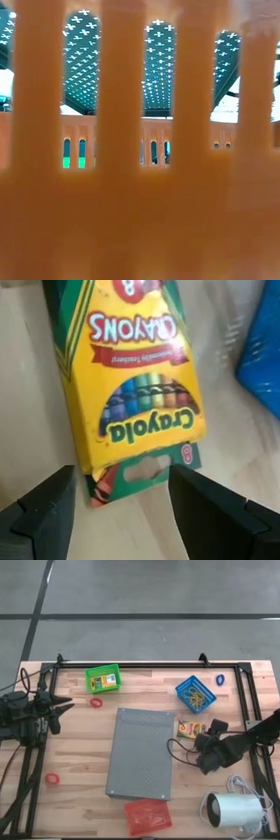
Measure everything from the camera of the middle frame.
L/R offset to the yellow crayon box at (131, 381)	0.3 cm right.
the yellow crayon box at (131, 381) depth	13.0 cm.
